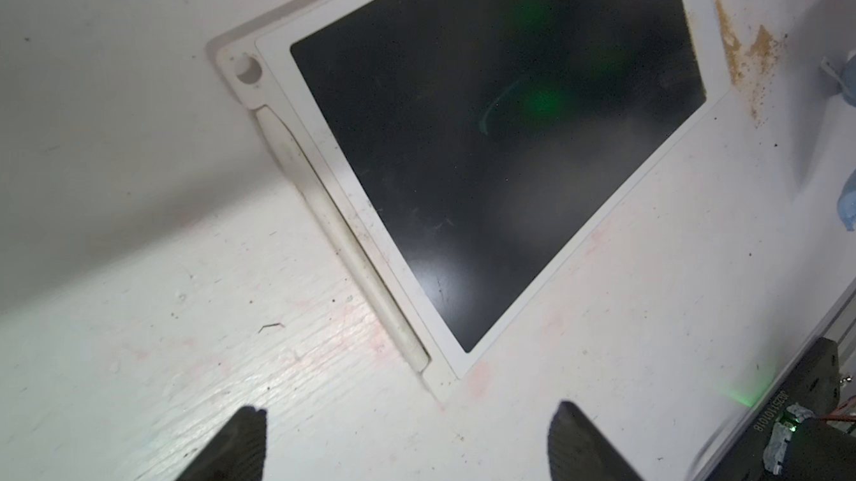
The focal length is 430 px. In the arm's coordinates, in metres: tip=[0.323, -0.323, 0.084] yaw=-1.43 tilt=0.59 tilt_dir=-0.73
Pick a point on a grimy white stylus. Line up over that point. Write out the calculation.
Grimy white stylus: at (334, 228)
Going straight down, the gripper lands at: (319, 304)
Error right in the image ≈ 0.006 m
Error up in the image ≈ 0.026 m
Image right, in the arm's axes = (cos(yaw), sin(yaw)) = (cos(-1.43), sin(-1.43)) = (0.140, -0.990)
Image up, in the arm's axes = (-sin(yaw), cos(yaw)) = (0.990, 0.140)
Move = error right × image right + error up × image up = 0.006 × (0.140, -0.990) + 0.026 × (0.990, 0.140) = (0.027, -0.002) m
Goal = tip + move = (0.323, -0.323) + (0.027, -0.002) = (0.350, -0.325) m
Length of the move = √(0.027² + (-0.002)²) = 0.027 m
Lined up to begin with (within 0.02 m)? 0.027 ≥ 0.02, so no
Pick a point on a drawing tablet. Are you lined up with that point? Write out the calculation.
Drawing tablet: at (494, 90)
Going straight down, the gripper lands at: (319, 304)
Error right in the image ≈ 0.080 m
Error up in the image ≈ 0.078 m
Image right, in the arm's axes = (cos(yaw), sin(yaw)) = (cos(-1.43), sin(-1.43)) = (0.140, -0.990)
Image up, in the arm's axes = (-sin(yaw), cos(yaw)) = (0.990, 0.140)
Move = error right × image right + error up × image up = 0.080 × (0.140, -0.990) + 0.078 × (0.990, 0.140) = (0.088, -0.068) m
Goal = tip + move = (0.323, -0.323) + (0.088, -0.068) = (0.411, -0.391) m
Length of the move = √(0.088² + (-0.068)²) = 0.111 m
Lined up (within 0.02 m)? 0.111 ≥ 0.02, so no
